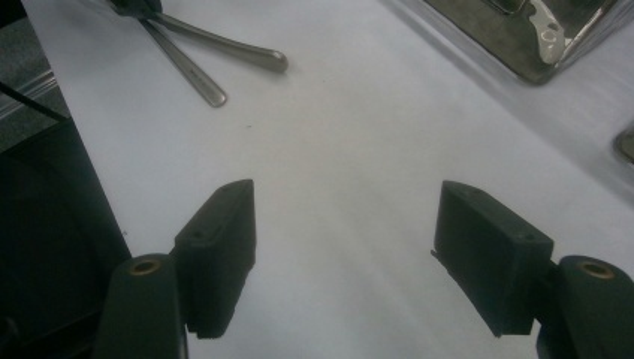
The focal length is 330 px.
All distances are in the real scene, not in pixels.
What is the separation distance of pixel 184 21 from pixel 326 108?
0.474ft

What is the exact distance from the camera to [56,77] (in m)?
0.252

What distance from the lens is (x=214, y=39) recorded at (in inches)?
9.63

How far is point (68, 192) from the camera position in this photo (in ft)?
0.813

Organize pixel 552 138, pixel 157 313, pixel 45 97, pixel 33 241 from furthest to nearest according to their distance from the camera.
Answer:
pixel 45 97 > pixel 33 241 > pixel 552 138 > pixel 157 313

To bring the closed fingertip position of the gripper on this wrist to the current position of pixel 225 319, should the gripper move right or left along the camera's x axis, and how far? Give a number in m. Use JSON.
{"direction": "left", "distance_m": 0.030}

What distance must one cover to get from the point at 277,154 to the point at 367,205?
0.212 ft

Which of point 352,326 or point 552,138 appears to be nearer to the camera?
point 352,326

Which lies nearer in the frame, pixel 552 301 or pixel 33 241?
pixel 552 301

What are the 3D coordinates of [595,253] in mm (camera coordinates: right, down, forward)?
(144, 38, 166)

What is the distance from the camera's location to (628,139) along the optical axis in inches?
7.13

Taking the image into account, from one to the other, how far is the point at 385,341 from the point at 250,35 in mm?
225

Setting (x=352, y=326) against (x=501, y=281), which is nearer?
(x=501, y=281)

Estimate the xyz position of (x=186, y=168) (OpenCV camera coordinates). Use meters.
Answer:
(-0.084, -0.007, 0.210)

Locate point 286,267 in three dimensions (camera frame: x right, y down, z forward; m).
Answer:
(-0.017, 0.049, 0.181)

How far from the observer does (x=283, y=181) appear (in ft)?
0.654

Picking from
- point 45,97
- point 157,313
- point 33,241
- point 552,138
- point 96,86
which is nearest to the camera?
point 157,313

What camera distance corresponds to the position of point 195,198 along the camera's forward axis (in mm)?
201

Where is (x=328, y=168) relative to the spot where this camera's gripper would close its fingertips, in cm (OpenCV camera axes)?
(-0.2, -1.3, 8.7)

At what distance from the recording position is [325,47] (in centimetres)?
23.5

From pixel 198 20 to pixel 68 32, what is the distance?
113 millimetres

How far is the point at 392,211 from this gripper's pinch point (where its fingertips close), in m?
0.082

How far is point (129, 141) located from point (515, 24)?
0.254 meters

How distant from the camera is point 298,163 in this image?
20.3 centimetres

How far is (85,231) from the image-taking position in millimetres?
231

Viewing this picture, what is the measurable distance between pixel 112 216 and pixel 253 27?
0.167m

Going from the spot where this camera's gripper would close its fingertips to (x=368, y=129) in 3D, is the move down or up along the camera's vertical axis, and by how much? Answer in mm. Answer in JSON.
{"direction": "up", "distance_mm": 38}
